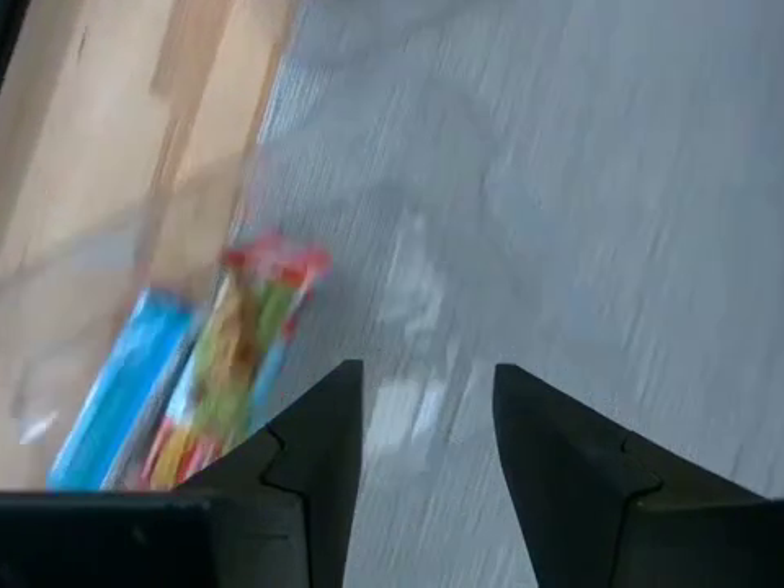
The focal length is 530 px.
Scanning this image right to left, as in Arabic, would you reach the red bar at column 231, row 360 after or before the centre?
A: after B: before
A
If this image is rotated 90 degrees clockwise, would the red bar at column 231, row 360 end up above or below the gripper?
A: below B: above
B
